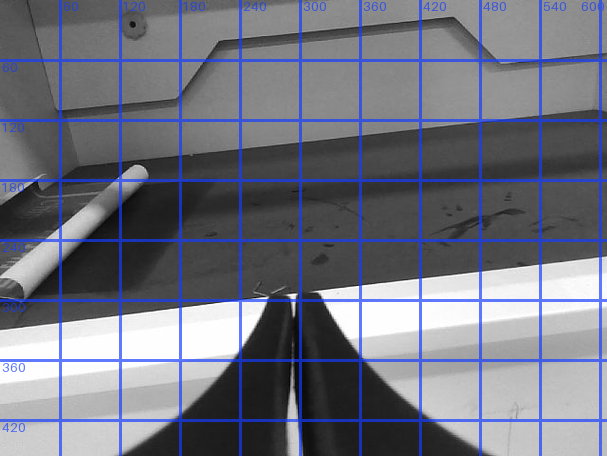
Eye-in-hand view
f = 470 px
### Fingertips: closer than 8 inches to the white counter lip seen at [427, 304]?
no

